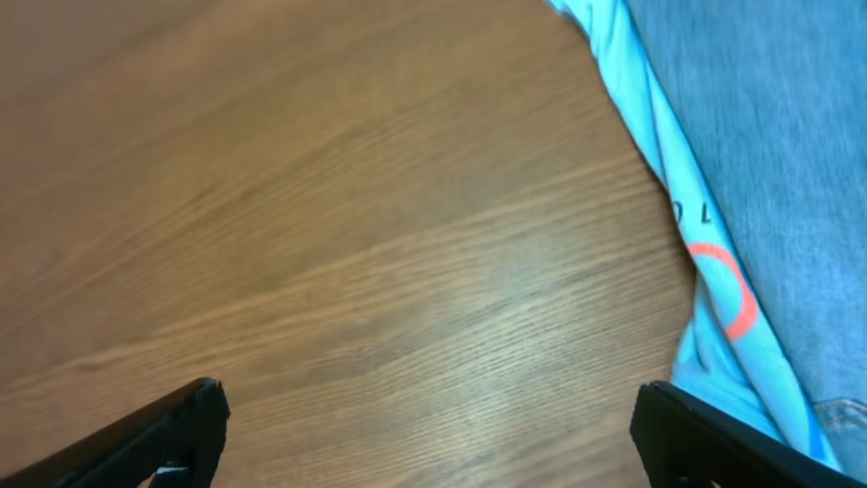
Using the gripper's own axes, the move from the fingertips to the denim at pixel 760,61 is 8.2 inches right, 2.4 inches up and 8.9 inches forward.
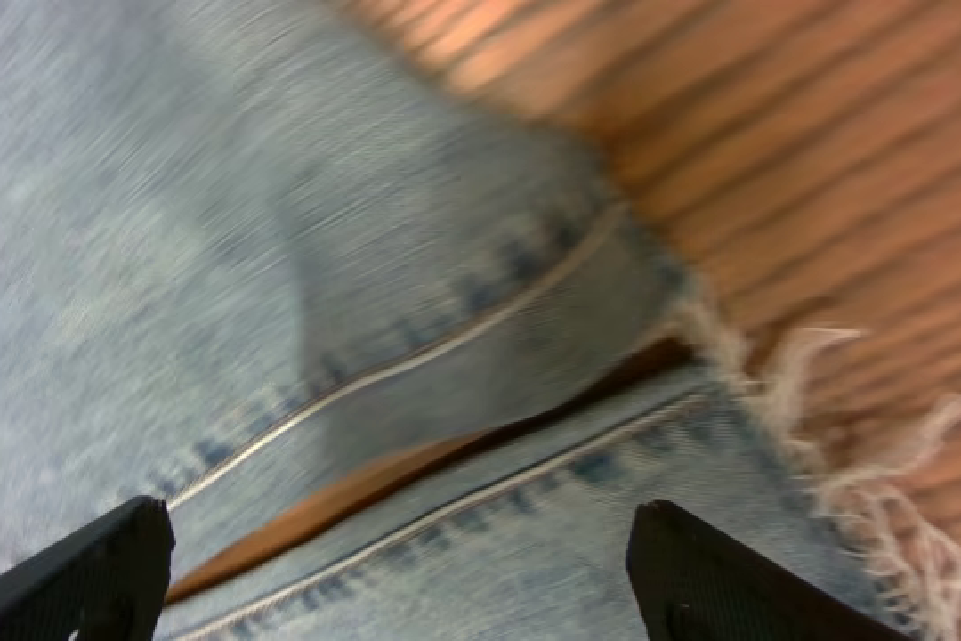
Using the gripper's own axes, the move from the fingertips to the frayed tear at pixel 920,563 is 4.6 inches right, 1.3 inches down and 0.9 inches forward.
